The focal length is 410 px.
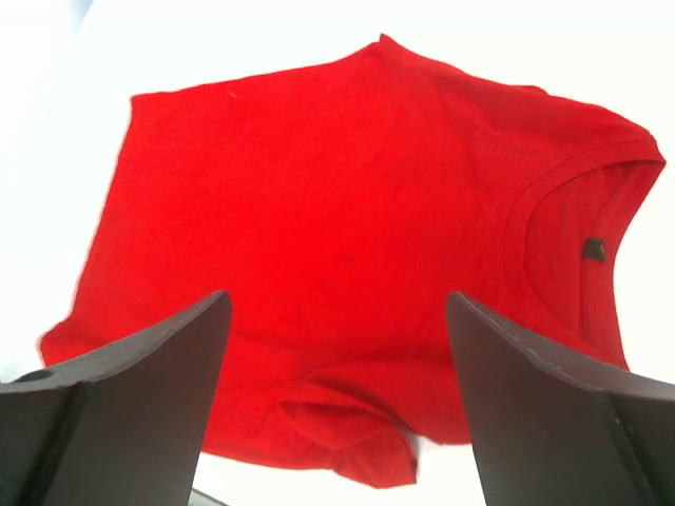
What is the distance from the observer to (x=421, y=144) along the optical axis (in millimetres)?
399

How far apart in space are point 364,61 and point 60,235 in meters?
0.482

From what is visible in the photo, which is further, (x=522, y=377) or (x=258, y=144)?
(x=258, y=144)

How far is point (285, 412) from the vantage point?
1.074 feet

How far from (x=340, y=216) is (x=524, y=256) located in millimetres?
174

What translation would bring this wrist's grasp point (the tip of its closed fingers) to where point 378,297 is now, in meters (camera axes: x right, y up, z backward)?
(0.037, -0.018, -0.221)

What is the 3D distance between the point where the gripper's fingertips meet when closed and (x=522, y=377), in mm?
73

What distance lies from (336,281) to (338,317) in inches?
1.36

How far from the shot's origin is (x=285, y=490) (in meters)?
0.352

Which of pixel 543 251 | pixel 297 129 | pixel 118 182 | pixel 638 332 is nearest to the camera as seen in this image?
pixel 638 332

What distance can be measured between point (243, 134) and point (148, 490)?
1.523 feet

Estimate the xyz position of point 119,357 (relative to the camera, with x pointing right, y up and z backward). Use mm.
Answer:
(-46, -21, -86)

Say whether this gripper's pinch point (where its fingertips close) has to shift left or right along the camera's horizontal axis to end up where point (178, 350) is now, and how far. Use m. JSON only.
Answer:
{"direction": "left", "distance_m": 0.039}

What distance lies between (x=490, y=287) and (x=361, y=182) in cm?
16.2

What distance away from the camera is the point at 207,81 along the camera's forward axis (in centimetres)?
55.9

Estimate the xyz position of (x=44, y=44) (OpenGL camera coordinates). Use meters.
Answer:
(-0.540, 0.393, -0.749)

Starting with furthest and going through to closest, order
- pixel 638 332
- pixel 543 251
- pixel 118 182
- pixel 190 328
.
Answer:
pixel 118 182 → pixel 543 251 → pixel 638 332 → pixel 190 328

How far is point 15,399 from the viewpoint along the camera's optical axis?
5.2 centimetres

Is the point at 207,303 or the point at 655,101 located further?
the point at 655,101

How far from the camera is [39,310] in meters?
0.551

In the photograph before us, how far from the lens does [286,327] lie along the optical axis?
39.8 cm

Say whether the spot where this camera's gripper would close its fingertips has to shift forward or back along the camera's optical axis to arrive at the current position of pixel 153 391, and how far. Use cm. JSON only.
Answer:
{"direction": "back", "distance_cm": 5.9}

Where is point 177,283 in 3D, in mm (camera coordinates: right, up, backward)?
(-185, -28, -470)

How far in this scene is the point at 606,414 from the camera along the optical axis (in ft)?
0.201

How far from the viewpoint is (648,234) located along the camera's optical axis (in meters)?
0.306

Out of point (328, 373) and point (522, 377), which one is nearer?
point (522, 377)

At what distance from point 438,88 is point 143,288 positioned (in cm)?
39.7
